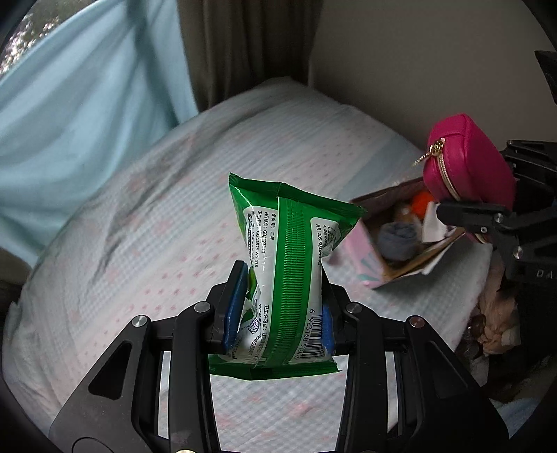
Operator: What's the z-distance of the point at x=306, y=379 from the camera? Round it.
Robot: It's roughly 33 centimeters from the lens.
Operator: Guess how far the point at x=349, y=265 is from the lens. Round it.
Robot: It's roughly 45 centimeters from the lens.
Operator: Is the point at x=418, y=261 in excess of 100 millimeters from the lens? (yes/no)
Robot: yes
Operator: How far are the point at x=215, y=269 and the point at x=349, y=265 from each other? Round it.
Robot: Straight line: 29 centimeters.
